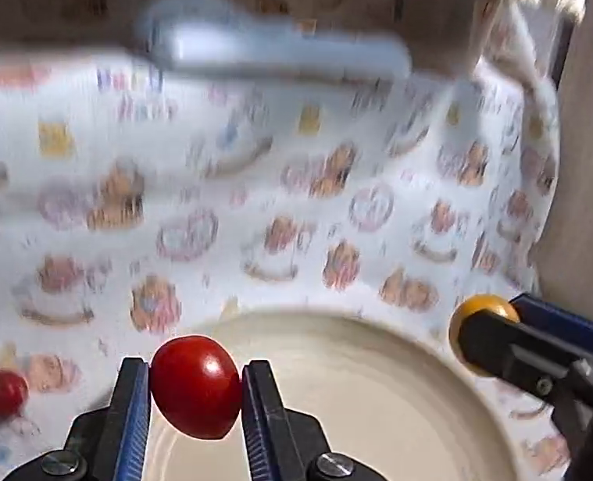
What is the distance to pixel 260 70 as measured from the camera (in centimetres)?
21.7

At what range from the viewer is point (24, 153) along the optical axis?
0.174 m

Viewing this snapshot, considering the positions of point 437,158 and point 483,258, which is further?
point 483,258

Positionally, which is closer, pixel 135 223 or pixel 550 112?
pixel 135 223

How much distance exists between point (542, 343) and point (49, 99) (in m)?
0.201

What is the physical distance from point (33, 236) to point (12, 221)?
13 millimetres

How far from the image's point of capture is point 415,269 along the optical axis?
34.7cm

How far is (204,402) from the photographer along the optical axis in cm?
11.1

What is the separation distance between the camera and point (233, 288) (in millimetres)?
287

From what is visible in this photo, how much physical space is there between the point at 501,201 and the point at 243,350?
0.281 metres

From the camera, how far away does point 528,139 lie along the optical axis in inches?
15.29

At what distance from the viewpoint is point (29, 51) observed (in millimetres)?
194

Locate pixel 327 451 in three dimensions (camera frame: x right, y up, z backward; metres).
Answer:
(0.007, -0.040, -0.086)

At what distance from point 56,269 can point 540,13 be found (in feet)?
1.389

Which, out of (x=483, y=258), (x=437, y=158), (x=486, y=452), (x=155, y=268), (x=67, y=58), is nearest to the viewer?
(x=67, y=58)

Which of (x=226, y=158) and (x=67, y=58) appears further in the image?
(x=226, y=158)

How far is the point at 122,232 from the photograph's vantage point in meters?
0.227

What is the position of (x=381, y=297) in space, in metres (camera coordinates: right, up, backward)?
(0.062, -0.040, -0.343)

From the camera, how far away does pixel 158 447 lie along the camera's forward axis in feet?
0.618

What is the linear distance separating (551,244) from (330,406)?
0.287m

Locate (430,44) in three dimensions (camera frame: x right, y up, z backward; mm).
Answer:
(102, 139, -319)

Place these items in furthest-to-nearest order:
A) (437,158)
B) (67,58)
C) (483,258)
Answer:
(483,258), (437,158), (67,58)

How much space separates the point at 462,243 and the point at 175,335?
223 millimetres
